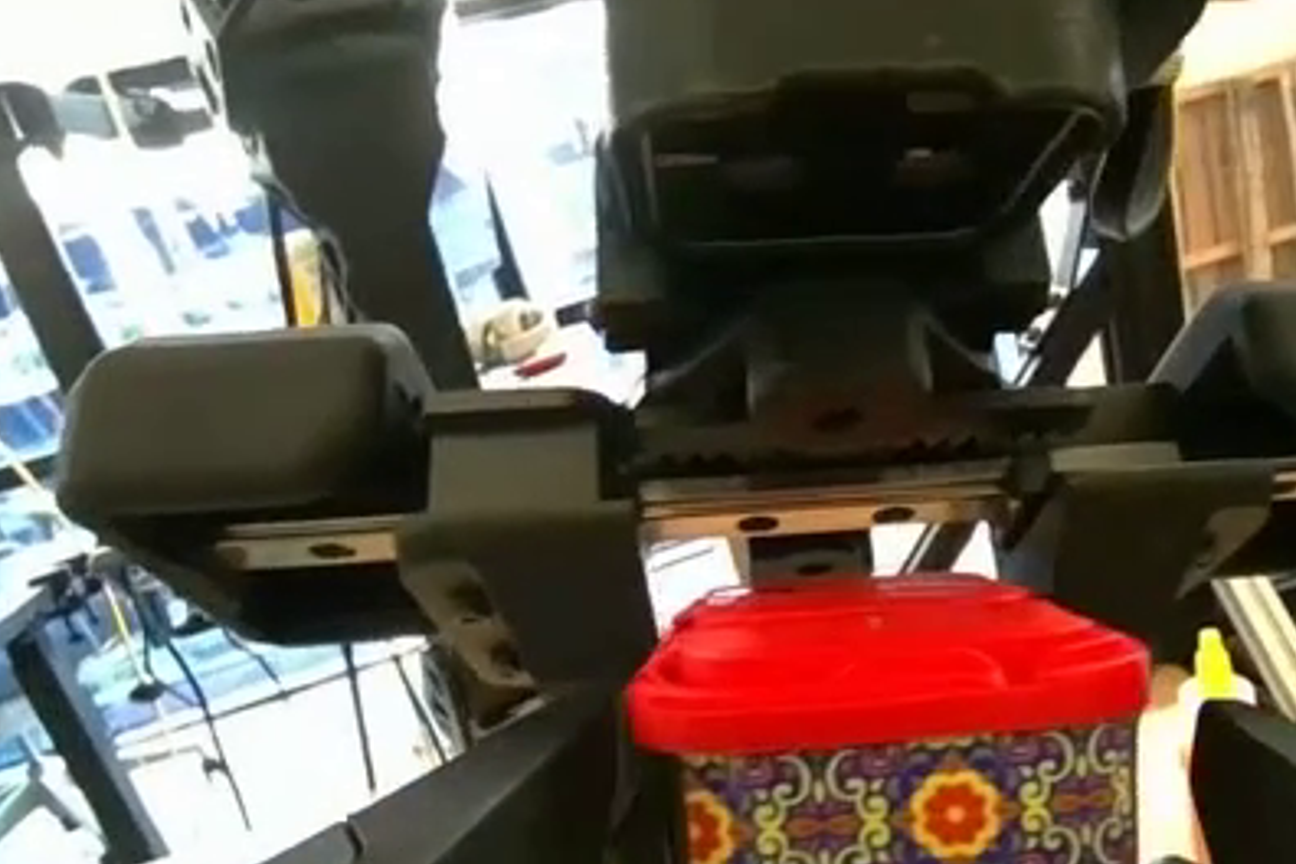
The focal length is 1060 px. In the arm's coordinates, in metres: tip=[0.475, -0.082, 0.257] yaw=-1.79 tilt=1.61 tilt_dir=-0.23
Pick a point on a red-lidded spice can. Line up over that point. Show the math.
Red-lidded spice can: pixel (891, 715)
Where the gripper would land: (899, 742)
Offset right in the image ≈ 0.001 m
Offset up in the image ≈ -0.018 m, after correcting for the viewing angle (in raw pixels, the point is above the landing spot)
Image right, in the arm's axes = (cos(yaw), sin(yaw)) = (cos(-1.79), sin(-1.79)) = (-0.217, -0.976)
Image up, in the arm's axes = (-sin(yaw), cos(yaw)) = (0.976, -0.217)
Move = offset right * image right + offset up * image up = 0.001 * (-0.217, -0.976) + (-0.018) * (0.976, -0.217) = (-0.018, 0.003) m
Goal = tip + move = (0.475, -0.082) + (-0.018, 0.003) = (0.457, -0.079) m
Length of the move = sqrt((-0.018)^2 + 0.003^2) = 0.018 m
Lined up before moving (within 0.02 m)? 0.018 < 0.02, so yes
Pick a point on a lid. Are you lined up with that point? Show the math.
Lid: pixel (816, 666)
Where the gripper would land: (899, 742)
Offset right in the image ≈ -0.005 m
Offset up in the image ≈ -0.012 m, after correcting for the viewing angle (in raw pixels, the point is above the landing spot)
Image right, in the arm's axes = (cos(yaw), sin(yaw)) = (cos(-1.79), sin(-1.79)) = (-0.217, -0.976)
Image up, in the arm's axes = (-sin(yaw), cos(yaw)) = (0.976, -0.217)
Move = offset right * image right + offset up * image up = -0.005 * (-0.217, -0.976) + (-0.012) * (0.976, -0.217) = (-0.011, 0.007) m
Goal = tip + move = (0.475, -0.082) + (-0.011, 0.007) = (0.464, -0.075) m
Length of the move = sqrt((-0.011)^2 + 0.007^2) = 0.013 m
Lined up (within 0.02 m)? 0.013 < 0.02, so yes
